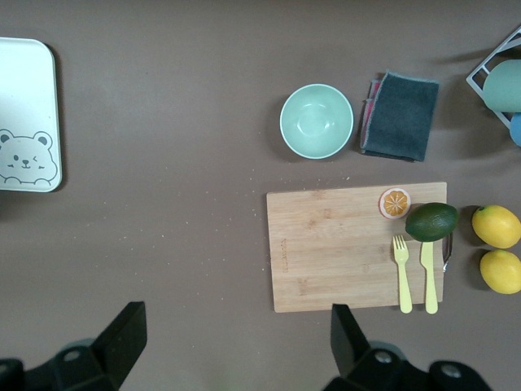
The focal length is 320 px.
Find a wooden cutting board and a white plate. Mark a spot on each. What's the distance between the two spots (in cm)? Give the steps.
Wooden cutting board: at (330, 235), depth ≈ 58.6 cm
White plate: at (29, 133), depth ≈ 57.3 cm
Difference across the image ≈ 58.5 cm
Depth difference = 58.6 - 57.3 = 1.3 cm
Distance = √(difference across the image² + depth difference²) = √(58.5² + 1.3²) = 58.5 cm
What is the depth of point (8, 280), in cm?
62.8
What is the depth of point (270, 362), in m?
0.65
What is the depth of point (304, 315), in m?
0.63
